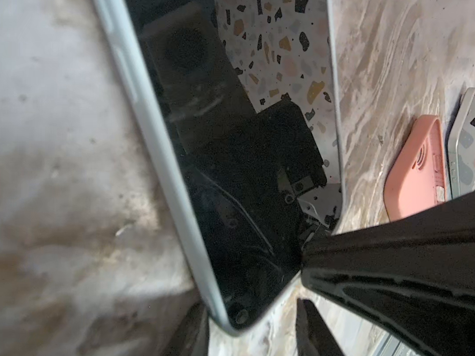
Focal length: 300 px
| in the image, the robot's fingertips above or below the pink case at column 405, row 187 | Below. |
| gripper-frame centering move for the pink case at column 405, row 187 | Right 10 centimetres and down 2 centimetres. |
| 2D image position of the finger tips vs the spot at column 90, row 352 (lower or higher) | Higher. |
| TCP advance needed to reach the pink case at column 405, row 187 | 10 centimetres. |
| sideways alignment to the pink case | Right 10 centimetres. |
